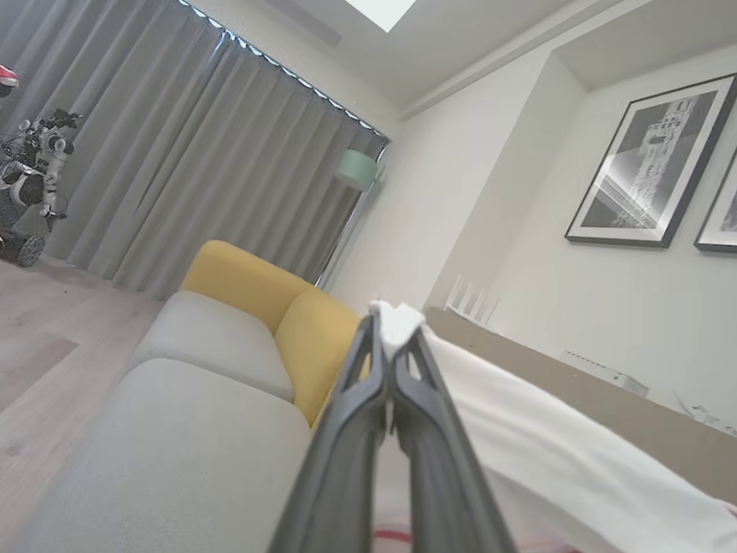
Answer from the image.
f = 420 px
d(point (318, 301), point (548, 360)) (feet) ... 4.6
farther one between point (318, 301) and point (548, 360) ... point (318, 301)
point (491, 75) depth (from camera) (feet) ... 7.8
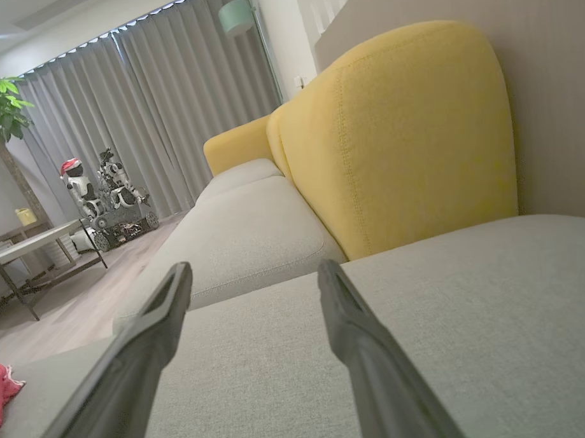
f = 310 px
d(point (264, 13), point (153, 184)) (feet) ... 7.1
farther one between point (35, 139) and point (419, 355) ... point (35, 139)
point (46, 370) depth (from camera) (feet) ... 1.5
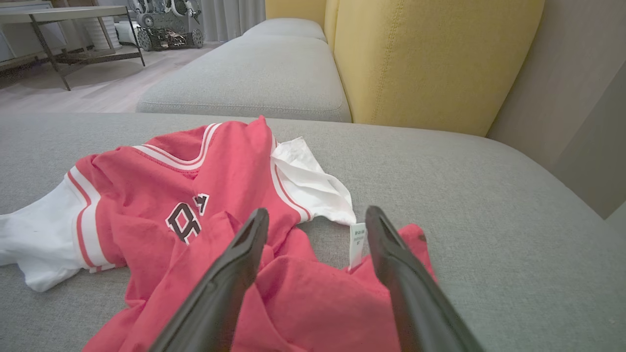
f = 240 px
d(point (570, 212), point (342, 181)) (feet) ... 0.9
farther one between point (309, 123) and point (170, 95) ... point (170, 95)
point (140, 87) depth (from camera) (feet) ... 5.4
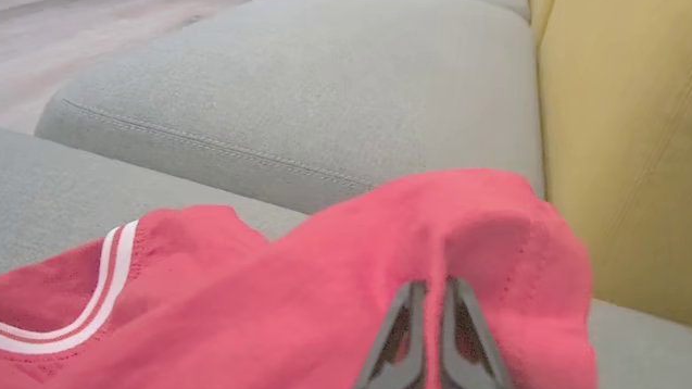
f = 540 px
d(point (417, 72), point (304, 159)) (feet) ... 0.9
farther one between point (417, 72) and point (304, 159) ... point (417, 72)
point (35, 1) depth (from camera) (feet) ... 6.5
